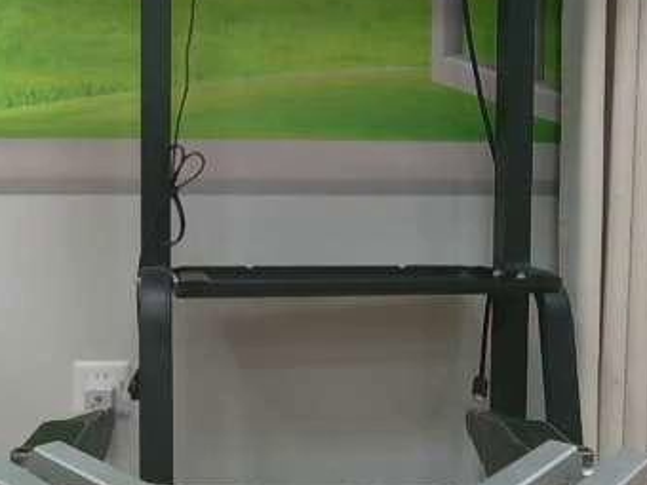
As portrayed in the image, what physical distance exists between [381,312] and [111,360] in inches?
16.86

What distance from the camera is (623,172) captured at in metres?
1.096

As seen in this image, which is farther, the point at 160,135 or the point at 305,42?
the point at 305,42

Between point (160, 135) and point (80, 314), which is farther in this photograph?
point (80, 314)

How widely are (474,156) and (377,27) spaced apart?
0.254 metres

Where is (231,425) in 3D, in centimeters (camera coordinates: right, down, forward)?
(-14.6, 28.8, 115.6)

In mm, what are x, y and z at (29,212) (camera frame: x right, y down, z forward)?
(-442, -45, 1085)

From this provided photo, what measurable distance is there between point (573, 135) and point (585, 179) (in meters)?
0.075

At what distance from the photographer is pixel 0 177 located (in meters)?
1.075

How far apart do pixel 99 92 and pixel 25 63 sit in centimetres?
11.6

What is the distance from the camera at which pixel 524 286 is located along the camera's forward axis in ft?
3.096

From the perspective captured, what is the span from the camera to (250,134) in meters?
1.140

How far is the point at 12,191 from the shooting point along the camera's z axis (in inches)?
42.49

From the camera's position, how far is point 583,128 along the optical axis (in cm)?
109.9

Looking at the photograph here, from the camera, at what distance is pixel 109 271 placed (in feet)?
3.645

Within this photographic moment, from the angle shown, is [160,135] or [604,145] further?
[604,145]

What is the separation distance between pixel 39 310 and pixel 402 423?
0.598 meters

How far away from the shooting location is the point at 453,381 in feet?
4.004

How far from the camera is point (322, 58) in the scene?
1155 millimetres

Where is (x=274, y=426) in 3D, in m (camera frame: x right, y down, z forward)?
(-0.078, 0.293, 1.170)

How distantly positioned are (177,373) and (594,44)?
776 millimetres
